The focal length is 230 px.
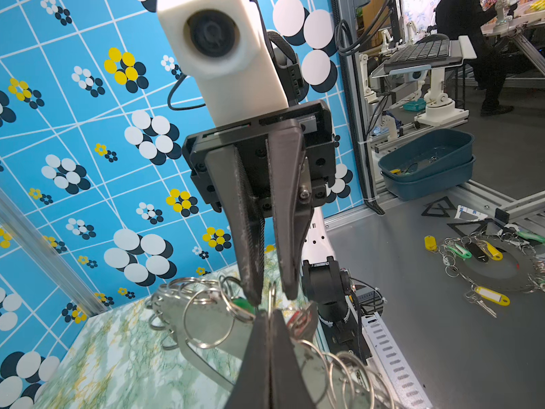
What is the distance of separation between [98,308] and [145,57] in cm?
79.9

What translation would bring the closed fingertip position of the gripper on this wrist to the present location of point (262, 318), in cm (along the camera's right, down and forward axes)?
(-0.1, -0.6, -1.1)

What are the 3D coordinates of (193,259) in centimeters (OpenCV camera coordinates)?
(-27.9, 17.8, 81.1)

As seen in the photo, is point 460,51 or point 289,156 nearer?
point 289,156

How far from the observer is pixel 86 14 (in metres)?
0.468

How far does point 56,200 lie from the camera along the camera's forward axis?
2.122 ft

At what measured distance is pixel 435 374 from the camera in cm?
38.9

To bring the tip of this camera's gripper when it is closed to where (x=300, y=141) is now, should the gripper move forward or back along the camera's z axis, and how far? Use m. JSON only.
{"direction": "forward", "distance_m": 0.030}

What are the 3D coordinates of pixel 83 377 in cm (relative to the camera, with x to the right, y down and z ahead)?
(-47.8, 40.6, 59.3)

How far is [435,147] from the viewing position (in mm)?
808

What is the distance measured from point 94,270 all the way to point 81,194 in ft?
0.871

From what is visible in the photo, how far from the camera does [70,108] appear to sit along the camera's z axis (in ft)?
1.796

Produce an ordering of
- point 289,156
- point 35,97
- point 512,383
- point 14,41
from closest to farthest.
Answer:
point 289,156
point 512,383
point 14,41
point 35,97

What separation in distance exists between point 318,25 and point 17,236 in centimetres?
98.3

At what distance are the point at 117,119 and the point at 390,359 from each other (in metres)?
0.784

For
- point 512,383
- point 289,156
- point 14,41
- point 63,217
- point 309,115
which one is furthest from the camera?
point 63,217

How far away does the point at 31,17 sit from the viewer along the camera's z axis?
0.457 metres

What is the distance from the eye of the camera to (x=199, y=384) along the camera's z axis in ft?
1.615

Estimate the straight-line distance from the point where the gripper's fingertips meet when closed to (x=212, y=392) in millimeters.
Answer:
496

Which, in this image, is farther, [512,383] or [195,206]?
[195,206]

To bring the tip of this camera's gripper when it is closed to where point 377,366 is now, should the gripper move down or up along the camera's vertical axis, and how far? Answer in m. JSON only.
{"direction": "down", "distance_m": 0.219}

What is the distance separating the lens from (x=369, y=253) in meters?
0.625

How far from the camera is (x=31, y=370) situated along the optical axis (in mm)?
616

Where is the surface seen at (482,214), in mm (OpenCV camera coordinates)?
(540, 23, 602)

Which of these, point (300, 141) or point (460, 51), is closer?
point (300, 141)

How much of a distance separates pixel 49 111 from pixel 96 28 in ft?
0.757

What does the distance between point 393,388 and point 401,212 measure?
1.480 ft
